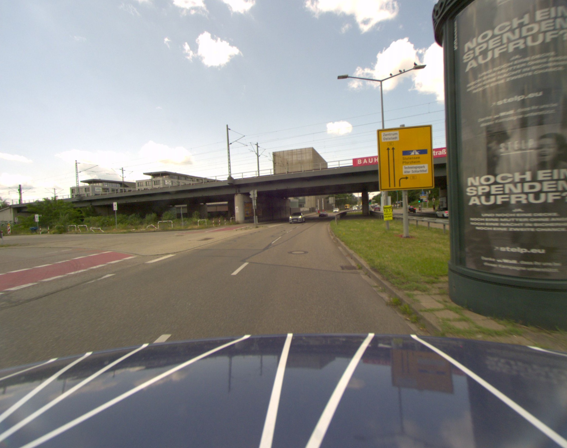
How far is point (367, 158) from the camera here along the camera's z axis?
2828 centimetres

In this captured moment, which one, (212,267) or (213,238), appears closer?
(212,267)

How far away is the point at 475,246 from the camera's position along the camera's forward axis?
2987 mm

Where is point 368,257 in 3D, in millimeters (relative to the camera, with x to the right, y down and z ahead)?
(2704, 1054, 7625)

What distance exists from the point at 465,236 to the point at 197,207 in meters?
74.6

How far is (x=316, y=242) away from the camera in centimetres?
1276

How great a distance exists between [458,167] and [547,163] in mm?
820

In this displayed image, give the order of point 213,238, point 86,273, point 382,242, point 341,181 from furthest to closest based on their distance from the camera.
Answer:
point 341,181, point 213,238, point 382,242, point 86,273

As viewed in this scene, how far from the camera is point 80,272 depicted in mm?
7845

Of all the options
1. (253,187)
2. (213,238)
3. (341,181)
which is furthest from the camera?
(253,187)

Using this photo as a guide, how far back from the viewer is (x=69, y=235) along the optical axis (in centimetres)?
2678

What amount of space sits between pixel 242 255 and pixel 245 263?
140cm

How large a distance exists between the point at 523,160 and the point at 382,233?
486 inches

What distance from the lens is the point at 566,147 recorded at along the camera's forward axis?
244 centimetres

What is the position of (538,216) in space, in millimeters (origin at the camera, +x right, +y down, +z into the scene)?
(2814, -85, 2575)

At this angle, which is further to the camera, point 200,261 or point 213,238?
point 213,238

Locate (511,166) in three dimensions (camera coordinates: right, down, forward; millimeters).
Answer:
(2604, -661, 2643)

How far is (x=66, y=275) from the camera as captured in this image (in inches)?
297

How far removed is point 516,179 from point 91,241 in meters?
25.3

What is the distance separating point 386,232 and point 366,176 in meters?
17.9

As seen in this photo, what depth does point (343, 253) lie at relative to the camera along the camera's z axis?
911cm

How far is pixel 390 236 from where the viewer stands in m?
13.0

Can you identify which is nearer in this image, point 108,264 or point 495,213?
point 495,213
